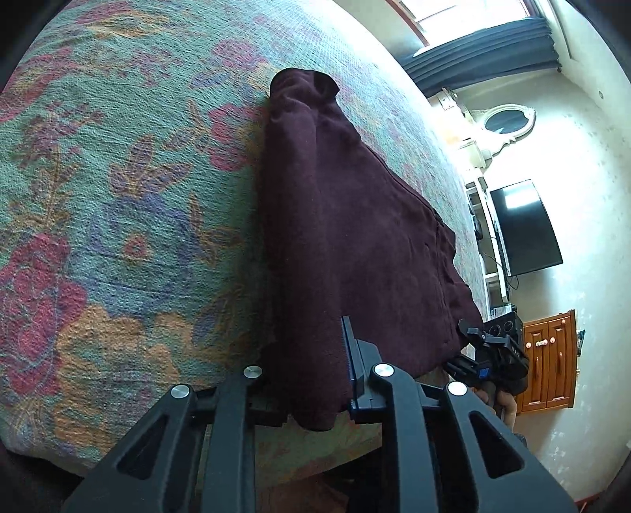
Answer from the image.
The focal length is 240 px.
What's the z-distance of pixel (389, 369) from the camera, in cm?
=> ~7.6 cm
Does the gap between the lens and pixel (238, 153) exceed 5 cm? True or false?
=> true
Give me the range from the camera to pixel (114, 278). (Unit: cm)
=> ~6.3 cm
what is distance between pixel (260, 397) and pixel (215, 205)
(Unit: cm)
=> ~8.1 cm
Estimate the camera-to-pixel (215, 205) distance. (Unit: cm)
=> ~9.9 cm
